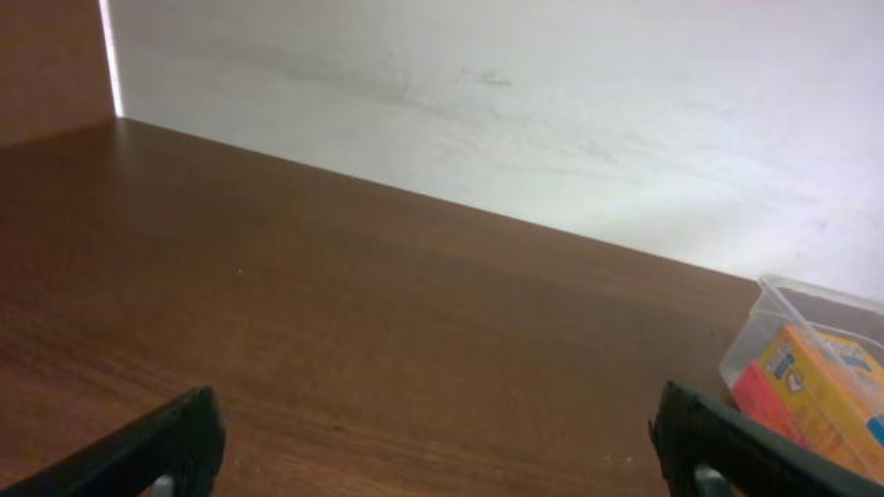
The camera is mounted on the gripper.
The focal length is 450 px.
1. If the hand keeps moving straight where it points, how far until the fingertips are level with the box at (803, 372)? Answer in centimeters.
18.4 cm from the fingertips.
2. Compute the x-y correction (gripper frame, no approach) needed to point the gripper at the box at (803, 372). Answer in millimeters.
To line the gripper up with the box at (803, 372) in its own frame, it should move 266 mm right and 153 mm down.
